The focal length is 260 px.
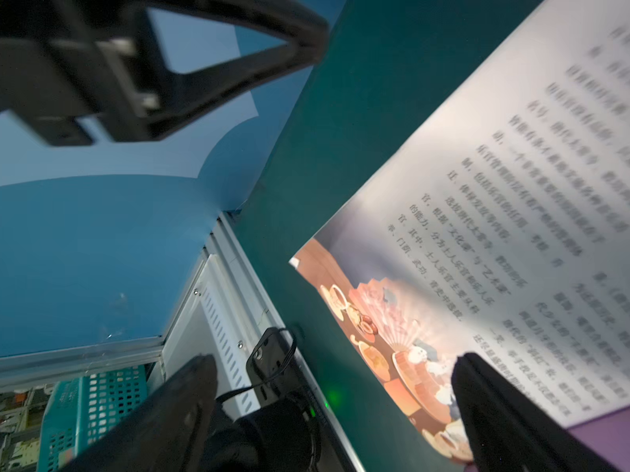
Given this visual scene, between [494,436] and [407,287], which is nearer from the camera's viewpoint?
[494,436]

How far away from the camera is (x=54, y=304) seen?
15.84 inches

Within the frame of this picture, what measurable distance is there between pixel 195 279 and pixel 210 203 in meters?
0.136

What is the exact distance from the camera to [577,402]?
0.147 meters

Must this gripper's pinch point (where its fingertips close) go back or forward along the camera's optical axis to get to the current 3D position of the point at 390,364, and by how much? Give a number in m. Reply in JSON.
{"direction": "forward", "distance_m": 0.129}

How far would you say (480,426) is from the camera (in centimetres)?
8.0

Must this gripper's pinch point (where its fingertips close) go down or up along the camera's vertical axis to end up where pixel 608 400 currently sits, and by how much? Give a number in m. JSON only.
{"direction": "down", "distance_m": 0.037}

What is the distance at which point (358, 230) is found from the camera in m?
0.262

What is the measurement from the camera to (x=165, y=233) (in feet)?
1.381

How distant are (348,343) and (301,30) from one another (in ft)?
0.774

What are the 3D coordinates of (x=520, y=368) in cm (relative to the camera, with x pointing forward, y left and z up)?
(16.6, -13.3, -7.9)

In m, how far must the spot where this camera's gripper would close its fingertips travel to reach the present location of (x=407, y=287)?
0.144

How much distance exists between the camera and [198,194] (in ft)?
1.344

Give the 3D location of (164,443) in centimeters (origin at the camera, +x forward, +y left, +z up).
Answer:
(7.6, 4.0, -5.2)

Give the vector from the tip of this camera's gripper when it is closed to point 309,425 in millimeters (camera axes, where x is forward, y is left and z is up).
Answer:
(161, 10, -120)

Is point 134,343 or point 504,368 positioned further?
point 134,343

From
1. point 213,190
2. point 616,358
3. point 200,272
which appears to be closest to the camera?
point 616,358

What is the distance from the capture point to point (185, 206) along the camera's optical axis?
1.352 feet

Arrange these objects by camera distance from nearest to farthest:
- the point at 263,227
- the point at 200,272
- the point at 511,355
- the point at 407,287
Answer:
the point at 511,355 < the point at 407,287 < the point at 263,227 < the point at 200,272

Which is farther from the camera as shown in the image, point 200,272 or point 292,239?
point 200,272

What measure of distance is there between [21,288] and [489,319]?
1.742 feet

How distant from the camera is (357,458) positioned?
23.7 centimetres

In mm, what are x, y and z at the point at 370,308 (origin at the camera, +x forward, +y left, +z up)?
(245, -52, -62)

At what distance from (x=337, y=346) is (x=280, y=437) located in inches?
3.30

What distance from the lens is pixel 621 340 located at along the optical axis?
0.136 metres

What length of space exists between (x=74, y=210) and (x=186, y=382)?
0.356 meters

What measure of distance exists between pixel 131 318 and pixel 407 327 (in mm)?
484
